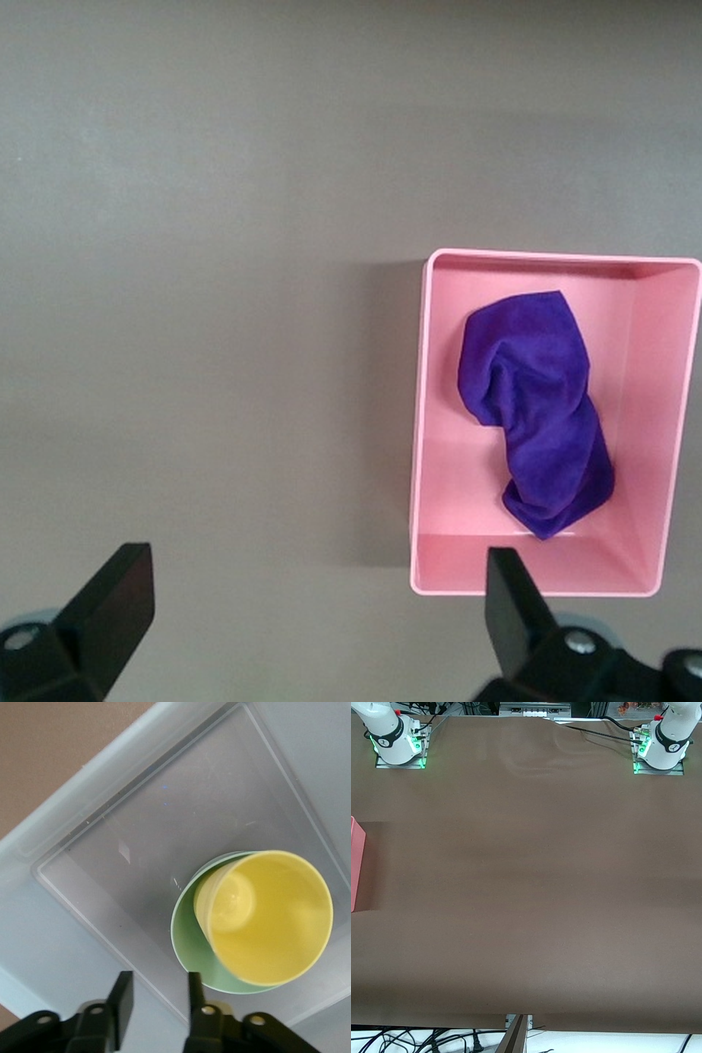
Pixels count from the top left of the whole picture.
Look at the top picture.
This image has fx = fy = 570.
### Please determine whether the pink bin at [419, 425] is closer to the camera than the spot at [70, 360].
yep

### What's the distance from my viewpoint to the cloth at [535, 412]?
~57.5 centimetres

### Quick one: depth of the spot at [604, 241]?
~57.3 centimetres

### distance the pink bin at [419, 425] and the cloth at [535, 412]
~14.2 centimetres

